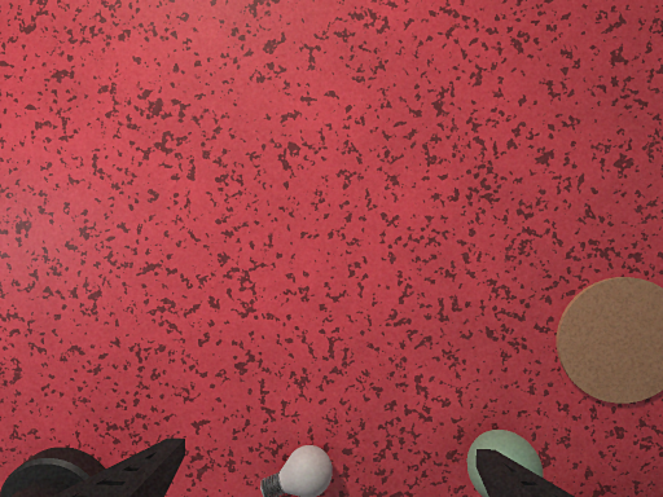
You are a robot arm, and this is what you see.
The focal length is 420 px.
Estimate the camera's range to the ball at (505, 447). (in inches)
12.0 inches
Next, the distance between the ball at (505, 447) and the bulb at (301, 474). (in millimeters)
151 millimeters
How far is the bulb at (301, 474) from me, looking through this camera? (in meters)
0.317 meters
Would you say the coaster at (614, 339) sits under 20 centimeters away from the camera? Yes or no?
No
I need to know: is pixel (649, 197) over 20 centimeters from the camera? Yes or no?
Yes
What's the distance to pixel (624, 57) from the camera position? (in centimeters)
32.2 centimeters
